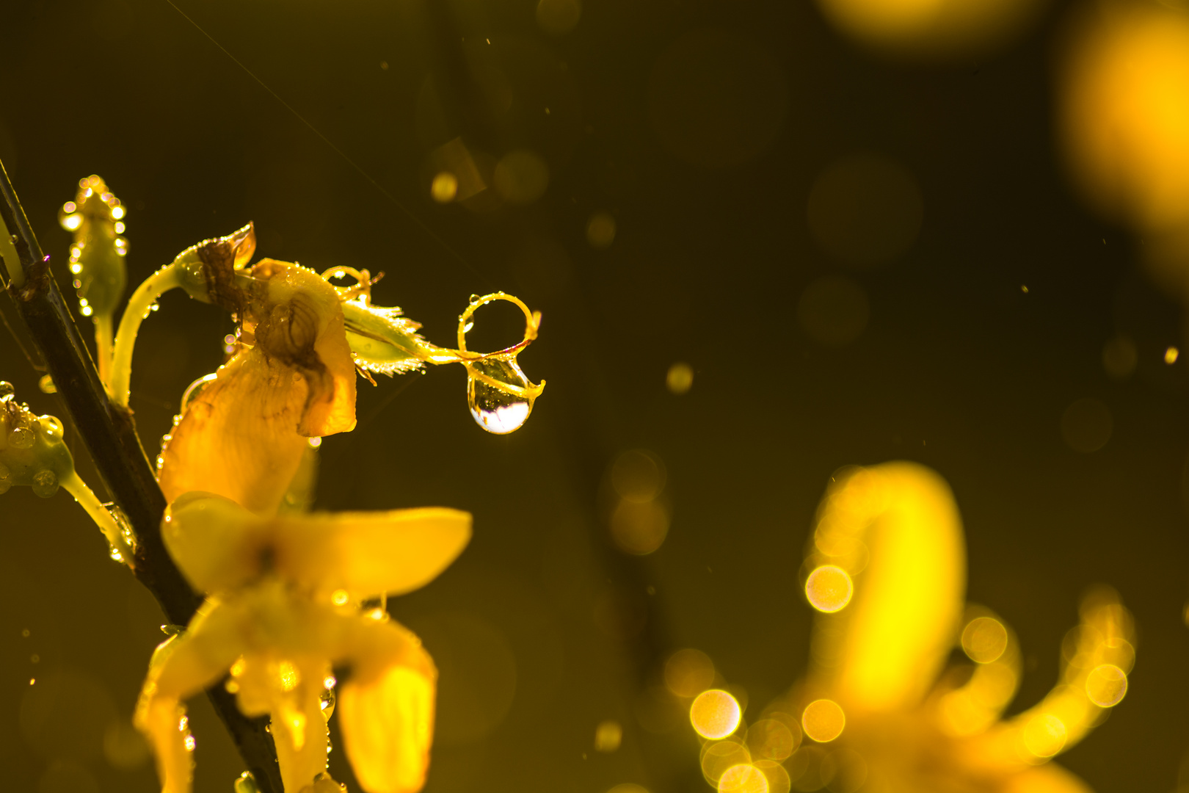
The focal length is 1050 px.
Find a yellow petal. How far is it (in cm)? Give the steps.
Position in the image: (899, 584)
Endpoints: (889, 710), (906, 462)
Span in pixels = √((906 − 889)² + (710 − 462)²) = 249 px
True span ≈ 1.7 cm
Depth = focal length × true span / span in pixels = 1050 × 1.7 / 249 = 7.2 cm
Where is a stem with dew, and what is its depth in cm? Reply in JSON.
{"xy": [133, 326], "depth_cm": 6.0}
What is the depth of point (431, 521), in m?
0.047
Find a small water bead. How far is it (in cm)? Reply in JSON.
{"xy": [496, 399], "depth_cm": 6.2}
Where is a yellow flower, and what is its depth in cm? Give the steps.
Position in the image: (266, 393)
Endpoints: (213, 493), (322, 278)
Span in pixels = √((322 − 213)² + (493 − 278)²) = 241 px
True span ≈ 1.3 cm
Depth = focal length × true span / span in pixels = 1050 × 1.3 / 241 = 5.7 cm
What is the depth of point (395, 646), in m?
0.048
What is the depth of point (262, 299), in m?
0.058
